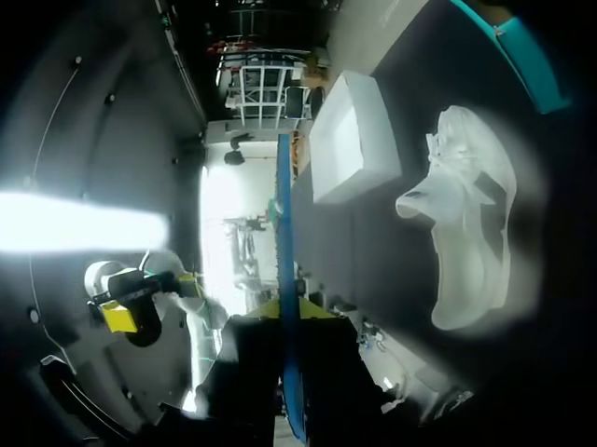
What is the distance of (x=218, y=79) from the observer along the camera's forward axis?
149.55 inches

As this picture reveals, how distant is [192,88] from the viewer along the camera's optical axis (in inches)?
121.69

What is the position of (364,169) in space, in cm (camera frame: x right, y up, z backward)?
(14.2, 11.3, -36.0)

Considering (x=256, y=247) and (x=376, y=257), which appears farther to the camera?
(x=256, y=247)

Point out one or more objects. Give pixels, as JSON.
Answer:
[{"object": "shoe", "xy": [468, 223]}, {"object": "insole", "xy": [286, 278]}]

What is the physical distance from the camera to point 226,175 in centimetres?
462.2

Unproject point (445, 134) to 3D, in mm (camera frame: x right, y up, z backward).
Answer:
(200, 120, -178)

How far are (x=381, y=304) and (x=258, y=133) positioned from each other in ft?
16.652

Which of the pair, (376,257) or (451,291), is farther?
(376,257)

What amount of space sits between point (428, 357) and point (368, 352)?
1940 mm

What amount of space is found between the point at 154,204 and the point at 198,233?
147.6 centimetres

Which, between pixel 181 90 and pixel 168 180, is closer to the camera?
pixel 181 90

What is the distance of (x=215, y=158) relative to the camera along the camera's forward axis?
4628mm

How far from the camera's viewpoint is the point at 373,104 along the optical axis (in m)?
0.370

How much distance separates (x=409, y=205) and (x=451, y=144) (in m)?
0.116

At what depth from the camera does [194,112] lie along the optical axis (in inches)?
153.11

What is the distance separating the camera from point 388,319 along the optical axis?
1.370 feet

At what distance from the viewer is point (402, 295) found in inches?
14.72
